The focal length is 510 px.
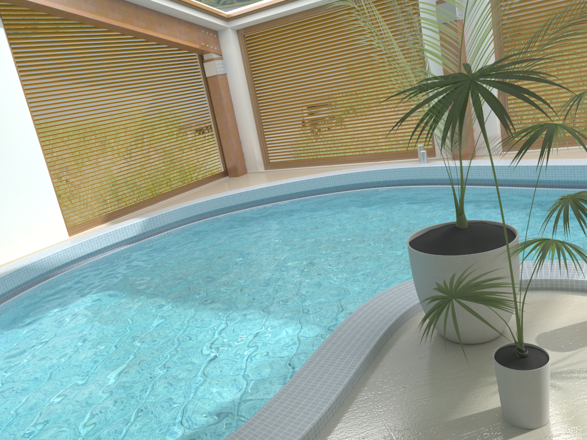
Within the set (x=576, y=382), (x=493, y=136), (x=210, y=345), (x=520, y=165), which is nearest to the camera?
(x=576, y=382)

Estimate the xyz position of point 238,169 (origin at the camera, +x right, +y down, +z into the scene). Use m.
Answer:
(-1.21, -1.11, 11.13)

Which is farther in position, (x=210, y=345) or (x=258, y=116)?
(x=258, y=116)

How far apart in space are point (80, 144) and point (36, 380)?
11984 millimetres

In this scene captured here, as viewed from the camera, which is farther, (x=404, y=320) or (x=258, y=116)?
(x=258, y=116)

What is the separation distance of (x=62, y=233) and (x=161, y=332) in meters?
4.24

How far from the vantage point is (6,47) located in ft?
24.3

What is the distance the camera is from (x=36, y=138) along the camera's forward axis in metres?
7.79

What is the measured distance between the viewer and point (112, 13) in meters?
8.51

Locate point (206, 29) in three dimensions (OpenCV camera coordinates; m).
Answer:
(-1.77, -3.88, 10.35)

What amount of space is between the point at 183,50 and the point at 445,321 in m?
9.33

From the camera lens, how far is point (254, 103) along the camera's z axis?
11.0m

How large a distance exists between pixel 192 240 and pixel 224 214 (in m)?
1.40

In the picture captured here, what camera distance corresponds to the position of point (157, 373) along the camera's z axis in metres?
4.05

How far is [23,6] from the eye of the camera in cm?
757

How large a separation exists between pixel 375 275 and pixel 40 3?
20.9 ft

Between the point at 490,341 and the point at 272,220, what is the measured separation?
5.18m

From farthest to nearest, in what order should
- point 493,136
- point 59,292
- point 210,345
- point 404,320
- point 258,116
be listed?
point 258,116, point 493,136, point 59,292, point 210,345, point 404,320

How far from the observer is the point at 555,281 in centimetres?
361

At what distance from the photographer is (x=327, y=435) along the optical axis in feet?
8.52

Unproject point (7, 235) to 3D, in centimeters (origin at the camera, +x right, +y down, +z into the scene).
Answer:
(-418, 22, 742)

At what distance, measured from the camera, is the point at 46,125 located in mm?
14660

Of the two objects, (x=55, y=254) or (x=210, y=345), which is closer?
(x=210, y=345)
